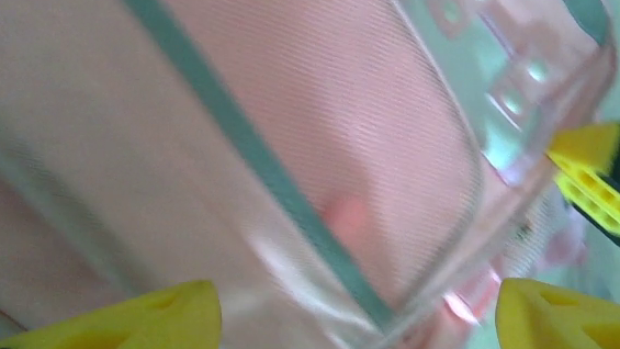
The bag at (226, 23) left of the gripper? yes
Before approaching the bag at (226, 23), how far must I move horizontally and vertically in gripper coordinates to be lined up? left by 1.9 in / up by 1.7 in
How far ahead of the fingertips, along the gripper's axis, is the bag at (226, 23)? 3.5 in
